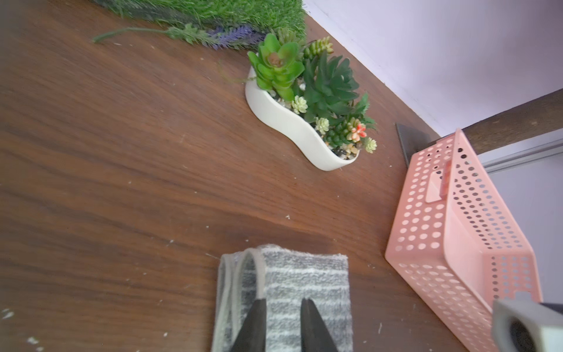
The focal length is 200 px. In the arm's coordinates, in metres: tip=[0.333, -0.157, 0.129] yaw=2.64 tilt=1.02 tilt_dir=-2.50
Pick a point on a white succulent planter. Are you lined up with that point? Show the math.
White succulent planter: pixel (270, 113)
Going straight down, the gripper lands at: (238, 297)
Error right in the image ≈ 0.024 m
Error up in the image ≈ 0.171 m
Image right, in the arm's axes = (cos(yaw), sin(yaw)) = (cos(2.64), sin(2.64)) = (-0.877, 0.481)
Image up, in the arm's axes = (-sin(yaw), cos(yaw)) = (-0.481, -0.877)
Move = error right × image right + error up × image up = 0.024 × (-0.877, 0.481) + 0.171 × (-0.481, -0.877) = (-0.103, -0.138) m
Target = tip + move = (0.333, -0.157) + (-0.103, -0.138) = (0.230, -0.295) m
Distance to move = √((-0.103)² + (-0.138)²) = 0.172 m
Lined up (within 0.02 m)? 0.172 ≥ 0.02, so no
